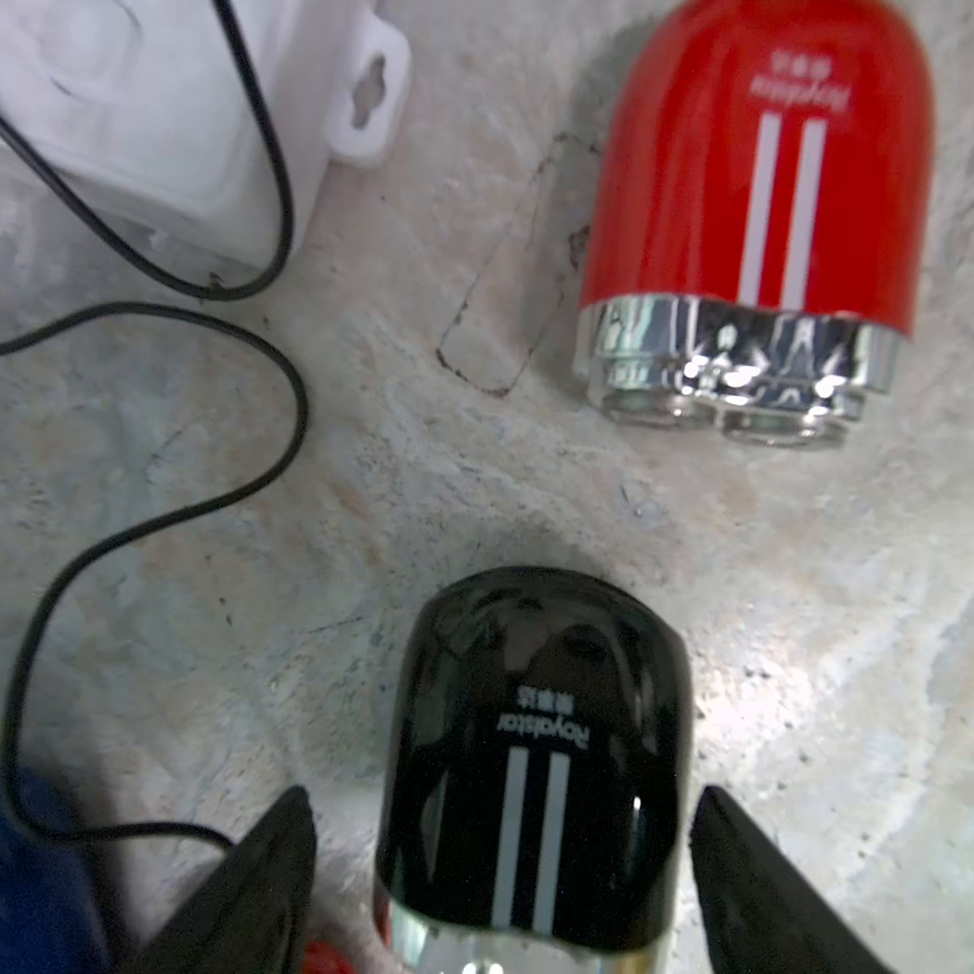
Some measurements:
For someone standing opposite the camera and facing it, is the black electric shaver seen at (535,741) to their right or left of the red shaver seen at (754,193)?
Right

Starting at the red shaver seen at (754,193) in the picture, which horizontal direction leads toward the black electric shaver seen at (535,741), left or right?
Left

